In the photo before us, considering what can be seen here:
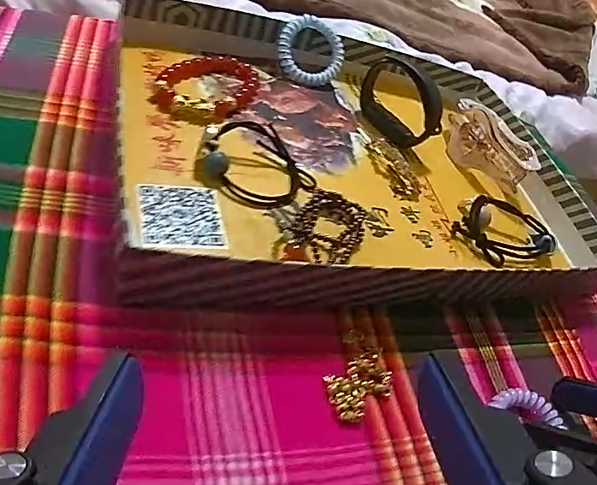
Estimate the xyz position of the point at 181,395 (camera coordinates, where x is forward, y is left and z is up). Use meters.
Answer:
(0.182, 0.042, -0.056)

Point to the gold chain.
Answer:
(359, 383)

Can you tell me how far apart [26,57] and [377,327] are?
0.847 feet

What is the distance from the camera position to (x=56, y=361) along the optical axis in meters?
0.17

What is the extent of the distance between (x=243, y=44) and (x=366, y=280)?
22.6 centimetres

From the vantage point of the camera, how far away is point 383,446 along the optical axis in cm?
19.9

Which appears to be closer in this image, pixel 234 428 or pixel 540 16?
pixel 234 428

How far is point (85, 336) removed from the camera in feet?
0.60

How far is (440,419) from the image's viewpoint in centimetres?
10.4

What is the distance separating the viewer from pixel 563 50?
3.558 ft

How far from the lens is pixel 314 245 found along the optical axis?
24.9 cm

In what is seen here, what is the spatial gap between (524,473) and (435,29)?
35.67 inches

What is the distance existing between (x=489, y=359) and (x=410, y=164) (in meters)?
0.15

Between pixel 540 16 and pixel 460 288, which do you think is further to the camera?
pixel 540 16

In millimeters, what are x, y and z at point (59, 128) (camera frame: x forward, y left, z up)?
(249, 124, 58)

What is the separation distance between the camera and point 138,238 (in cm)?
22.1

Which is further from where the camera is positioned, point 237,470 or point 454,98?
point 454,98

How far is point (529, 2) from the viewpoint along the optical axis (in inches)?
51.07
